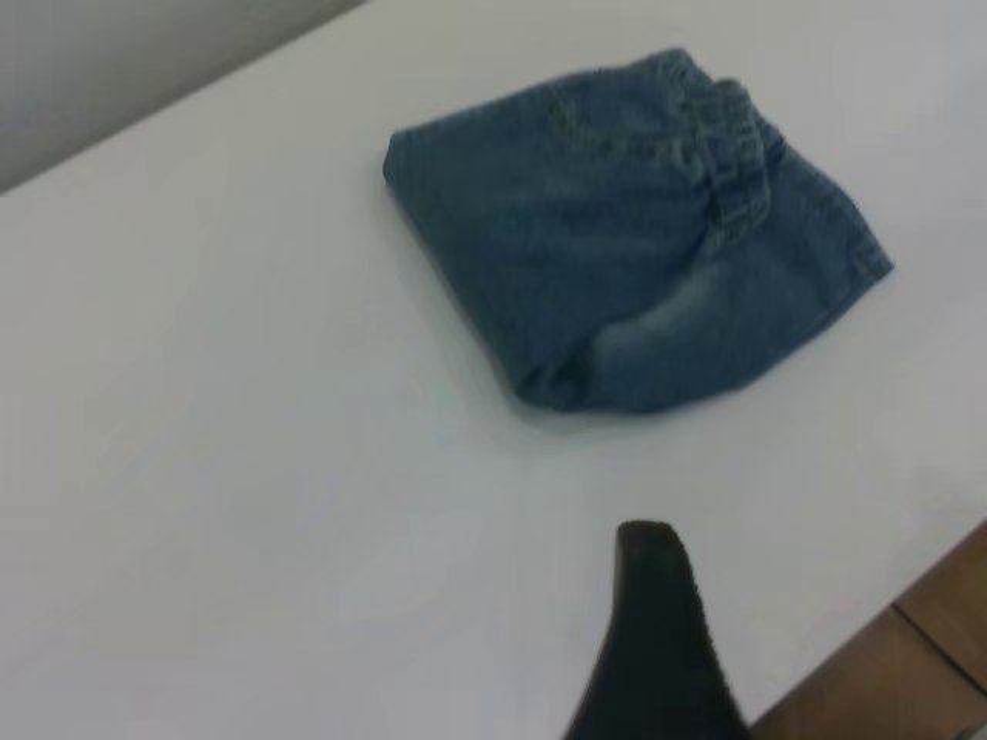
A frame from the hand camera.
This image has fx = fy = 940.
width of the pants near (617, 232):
246 mm
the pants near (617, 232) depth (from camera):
605 mm
